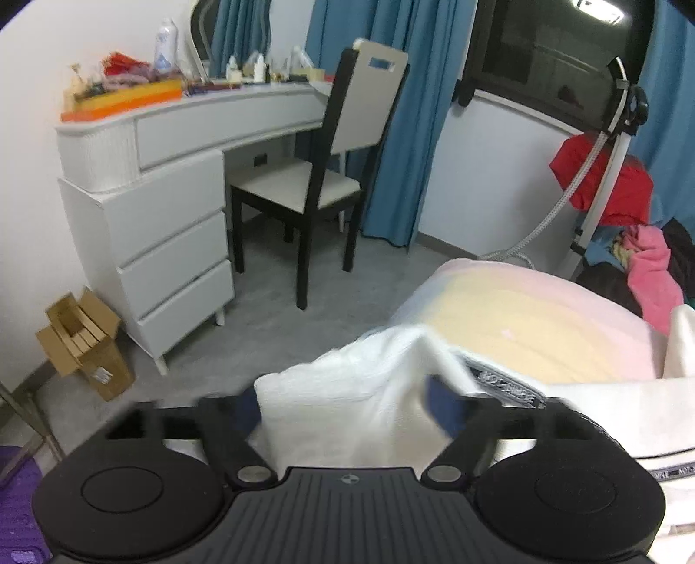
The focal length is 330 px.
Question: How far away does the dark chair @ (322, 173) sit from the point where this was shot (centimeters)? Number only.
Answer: 91.6

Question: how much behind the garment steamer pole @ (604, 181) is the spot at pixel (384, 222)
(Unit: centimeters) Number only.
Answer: 95.9

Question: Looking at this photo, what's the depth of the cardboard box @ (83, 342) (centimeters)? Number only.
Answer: 67.6

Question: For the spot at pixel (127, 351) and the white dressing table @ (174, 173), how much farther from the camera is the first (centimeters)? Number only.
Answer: 29.7

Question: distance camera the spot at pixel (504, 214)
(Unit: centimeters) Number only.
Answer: 141.3

